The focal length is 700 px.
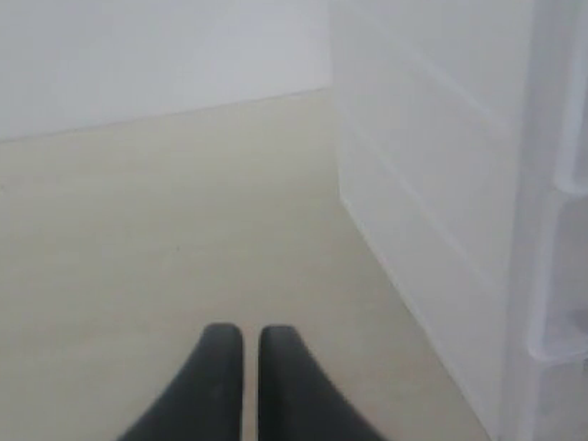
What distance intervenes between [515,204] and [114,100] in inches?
19.33

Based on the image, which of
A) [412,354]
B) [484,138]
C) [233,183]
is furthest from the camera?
[233,183]

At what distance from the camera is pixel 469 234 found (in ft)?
0.989

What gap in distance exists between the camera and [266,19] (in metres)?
0.652

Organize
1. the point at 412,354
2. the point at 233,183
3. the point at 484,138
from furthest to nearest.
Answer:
the point at 233,183
the point at 412,354
the point at 484,138

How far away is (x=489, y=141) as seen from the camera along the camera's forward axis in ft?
0.863

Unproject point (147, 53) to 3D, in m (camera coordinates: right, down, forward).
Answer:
(-0.136, -0.155, 0.646)

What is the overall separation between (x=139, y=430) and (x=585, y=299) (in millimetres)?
228

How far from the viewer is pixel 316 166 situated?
0.566 meters

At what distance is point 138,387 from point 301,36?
40.4 cm

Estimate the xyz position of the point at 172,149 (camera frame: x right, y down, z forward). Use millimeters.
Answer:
(-107, -63, 616)

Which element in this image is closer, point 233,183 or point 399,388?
point 399,388

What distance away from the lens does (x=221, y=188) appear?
55.0 cm

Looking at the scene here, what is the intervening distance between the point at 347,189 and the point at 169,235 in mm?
130

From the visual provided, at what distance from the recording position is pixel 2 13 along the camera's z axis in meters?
0.598

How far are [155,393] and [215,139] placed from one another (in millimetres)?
302

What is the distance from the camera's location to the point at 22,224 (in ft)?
1.737

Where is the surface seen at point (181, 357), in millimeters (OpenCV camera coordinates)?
(-63, 77, 393)

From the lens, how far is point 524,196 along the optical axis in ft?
0.818

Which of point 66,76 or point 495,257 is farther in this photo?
point 66,76

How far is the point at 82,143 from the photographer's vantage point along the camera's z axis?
2.101ft

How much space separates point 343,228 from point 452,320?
151mm
